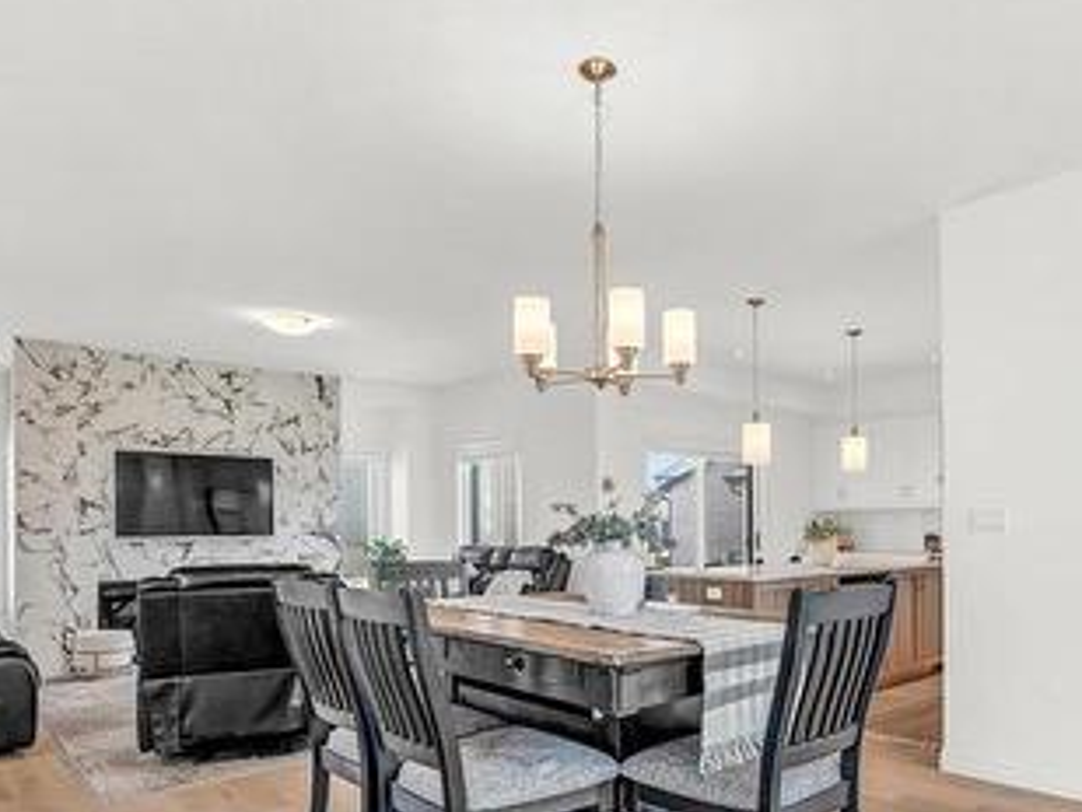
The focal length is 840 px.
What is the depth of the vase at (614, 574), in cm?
259.4
